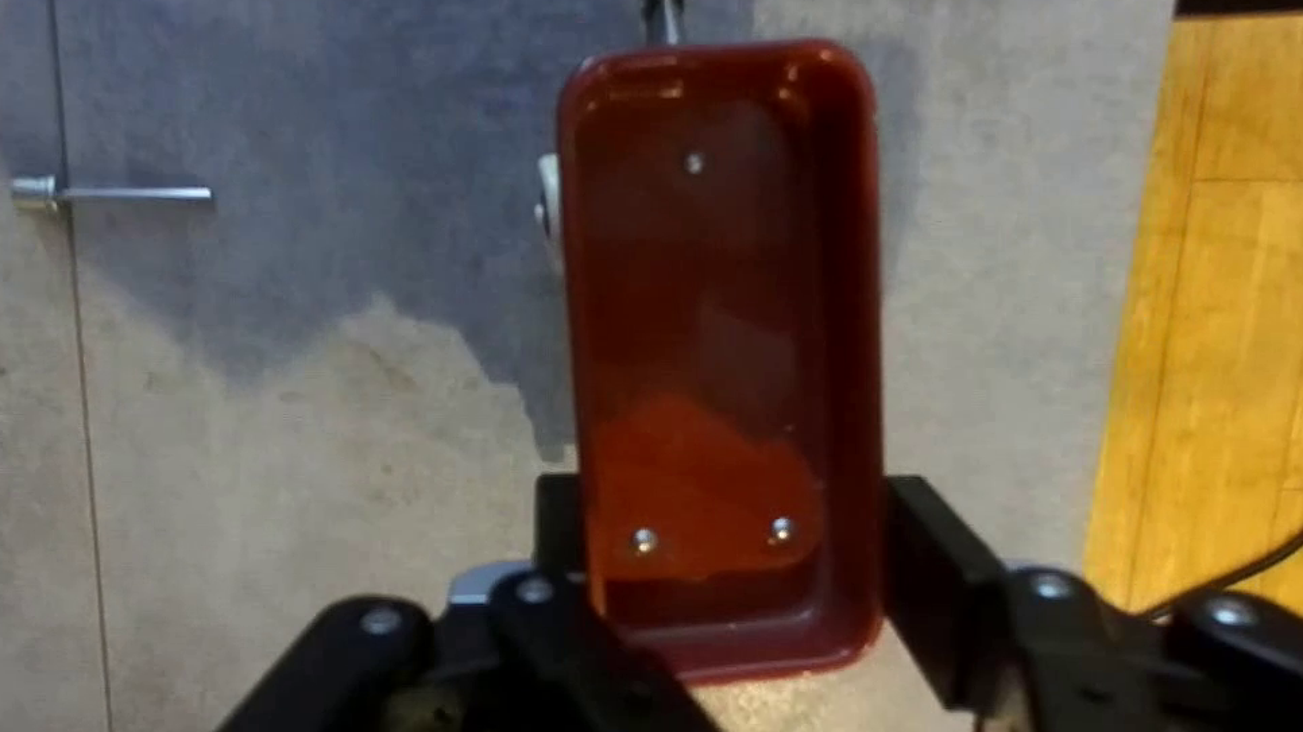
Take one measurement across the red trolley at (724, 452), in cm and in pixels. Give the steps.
True span: about 10.2 cm
Edge pixels: (714, 46), (731, 681)
Span in pixels = sqrt((731 - 714)^2 + (681 - 46)^2) = 635 px
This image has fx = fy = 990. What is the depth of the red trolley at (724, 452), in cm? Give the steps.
Distance = focal length * true span / span in pixels = 990 * 10.2 / 635 = 15.9 cm
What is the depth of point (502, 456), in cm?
21.6
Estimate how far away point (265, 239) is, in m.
0.205
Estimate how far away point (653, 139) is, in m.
0.156
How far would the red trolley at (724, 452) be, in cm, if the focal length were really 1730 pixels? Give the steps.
Distance = focal length * true span / span in pixels = 1730 * 10.2 / 635 = 27.8 cm
